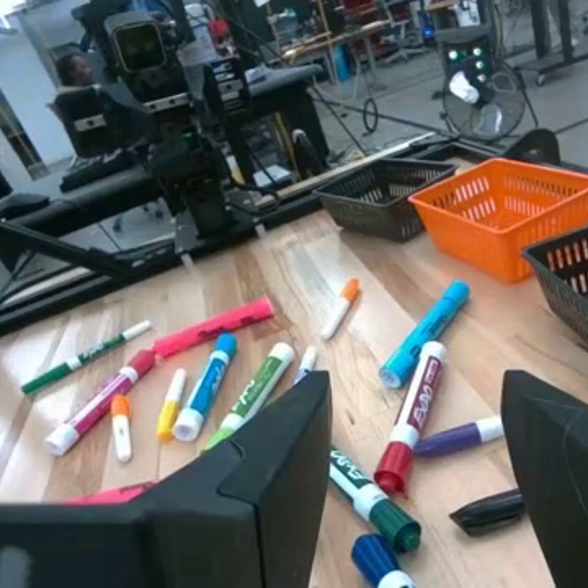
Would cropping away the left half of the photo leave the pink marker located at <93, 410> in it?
no

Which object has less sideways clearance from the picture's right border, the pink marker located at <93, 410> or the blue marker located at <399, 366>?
the blue marker

